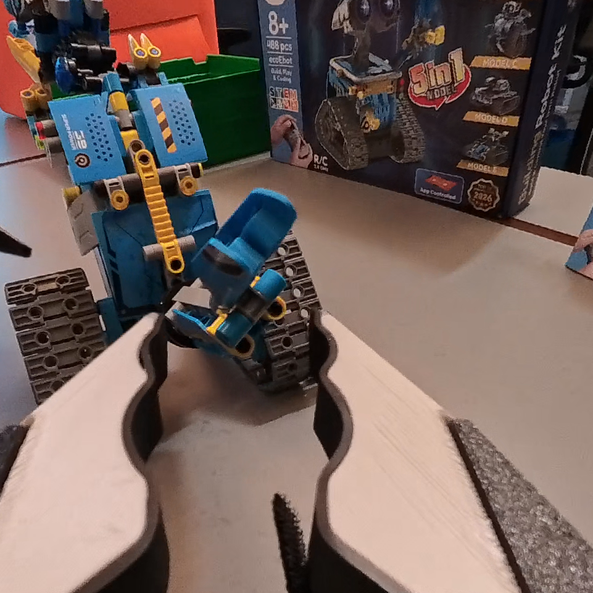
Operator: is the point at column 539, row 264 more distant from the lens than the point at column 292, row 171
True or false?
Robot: False
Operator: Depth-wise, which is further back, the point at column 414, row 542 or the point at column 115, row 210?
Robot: The point at column 115, row 210
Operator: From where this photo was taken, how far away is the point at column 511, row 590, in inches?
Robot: Around 2.5 inches
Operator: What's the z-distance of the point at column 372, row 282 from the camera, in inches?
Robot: Around 15.9 inches
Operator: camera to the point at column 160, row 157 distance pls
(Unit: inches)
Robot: Around 9.3 inches
